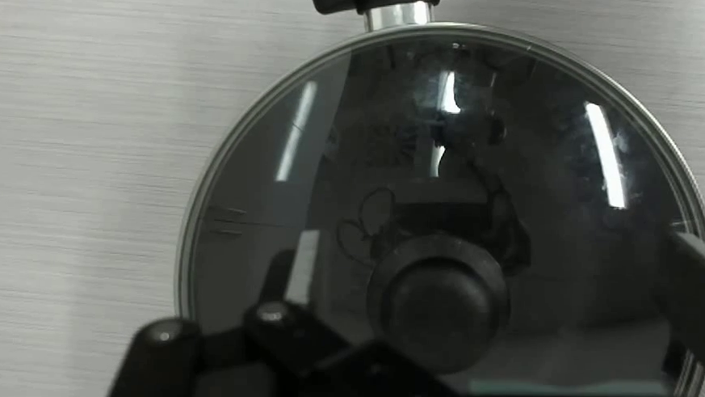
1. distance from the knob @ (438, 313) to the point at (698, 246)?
10 centimetres.
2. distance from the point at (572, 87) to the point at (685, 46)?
16 centimetres.
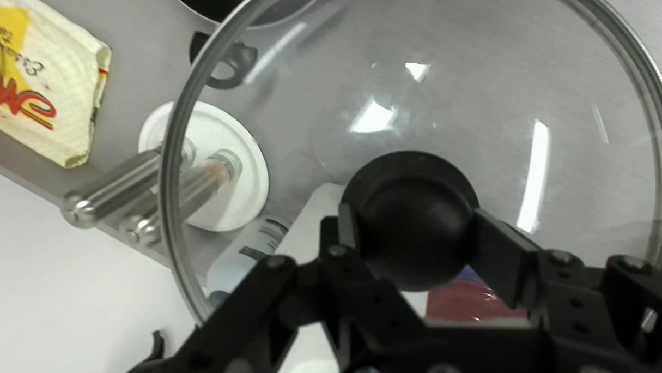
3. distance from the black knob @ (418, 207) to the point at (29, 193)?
82 centimetres.
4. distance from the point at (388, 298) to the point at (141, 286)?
76 centimetres.
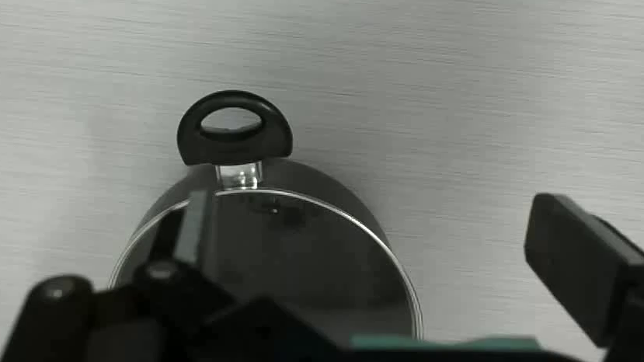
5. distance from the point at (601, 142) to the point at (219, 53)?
34 centimetres.
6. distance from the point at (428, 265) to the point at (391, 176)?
10 centimetres.
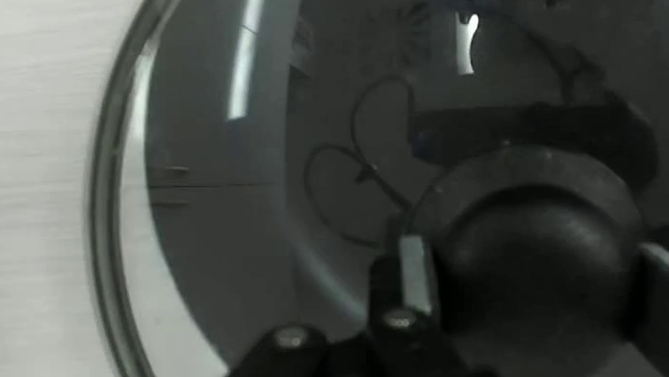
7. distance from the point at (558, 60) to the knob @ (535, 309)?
7 centimetres.
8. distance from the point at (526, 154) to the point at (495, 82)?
4 centimetres.
